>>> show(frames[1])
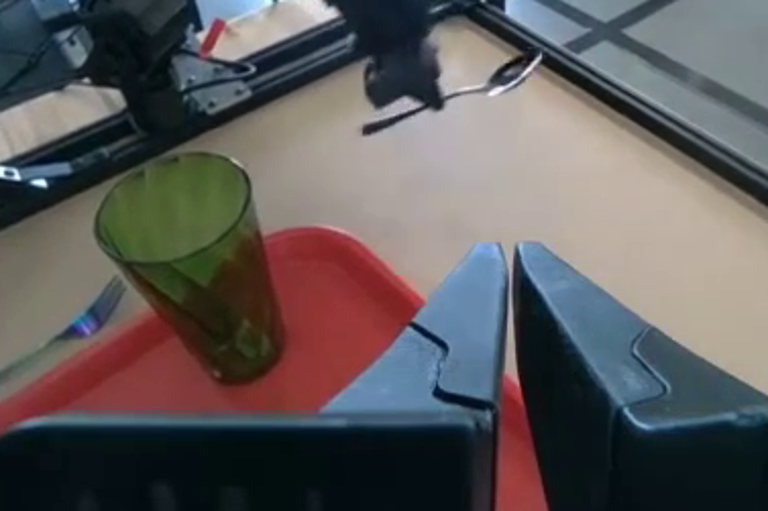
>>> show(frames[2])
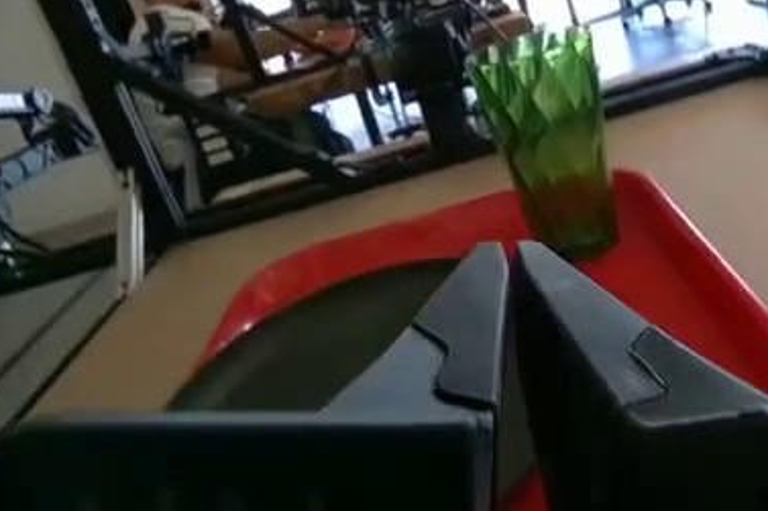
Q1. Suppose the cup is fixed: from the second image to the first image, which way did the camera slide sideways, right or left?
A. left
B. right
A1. B

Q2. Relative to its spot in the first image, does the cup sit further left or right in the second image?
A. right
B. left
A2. A

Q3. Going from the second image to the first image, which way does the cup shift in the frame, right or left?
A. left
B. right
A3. A

